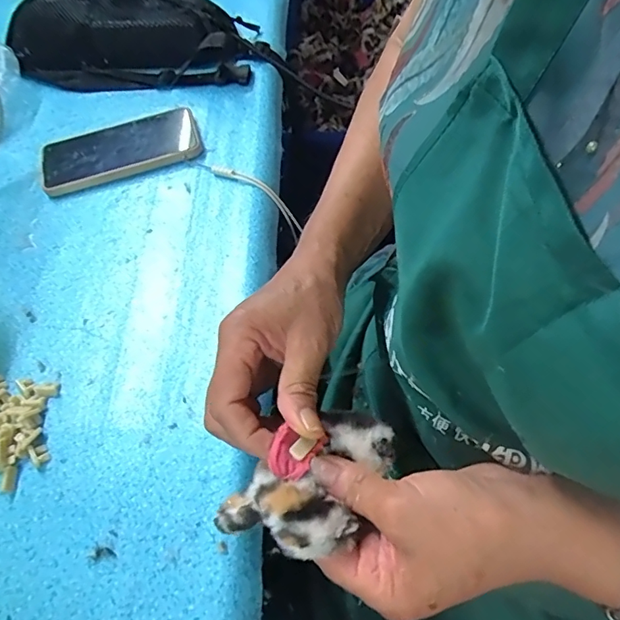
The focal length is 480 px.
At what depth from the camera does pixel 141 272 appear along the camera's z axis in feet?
1.405

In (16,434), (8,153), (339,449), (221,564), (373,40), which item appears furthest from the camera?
(373,40)

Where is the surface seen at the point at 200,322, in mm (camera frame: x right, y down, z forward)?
(-90, 10, 396)

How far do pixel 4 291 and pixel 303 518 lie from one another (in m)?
0.351

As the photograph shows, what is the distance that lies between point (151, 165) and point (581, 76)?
0.427m

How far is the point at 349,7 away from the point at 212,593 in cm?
119.9

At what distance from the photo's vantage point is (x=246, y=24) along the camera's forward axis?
2.005ft

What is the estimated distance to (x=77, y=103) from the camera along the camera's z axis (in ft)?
1.845

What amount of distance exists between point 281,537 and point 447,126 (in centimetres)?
20.6

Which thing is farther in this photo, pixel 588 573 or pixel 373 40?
pixel 373 40

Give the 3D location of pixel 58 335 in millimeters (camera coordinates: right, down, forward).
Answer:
(-209, 22, 400)

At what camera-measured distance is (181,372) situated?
1.229ft

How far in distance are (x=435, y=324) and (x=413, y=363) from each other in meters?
0.035

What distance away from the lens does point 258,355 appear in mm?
276

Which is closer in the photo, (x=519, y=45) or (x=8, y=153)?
(x=519, y=45)

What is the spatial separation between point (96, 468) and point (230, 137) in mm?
350

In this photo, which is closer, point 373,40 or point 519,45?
point 519,45

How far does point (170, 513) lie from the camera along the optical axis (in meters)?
0.320

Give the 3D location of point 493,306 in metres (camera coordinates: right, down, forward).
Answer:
(0.071, -0.001, 0.186)

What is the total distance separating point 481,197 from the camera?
0.189 meters

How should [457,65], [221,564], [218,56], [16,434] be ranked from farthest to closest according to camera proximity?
[218,56] > [16,434] > [221,564] > [457,65]

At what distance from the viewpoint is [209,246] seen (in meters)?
0.438

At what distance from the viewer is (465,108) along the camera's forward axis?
19.1cm
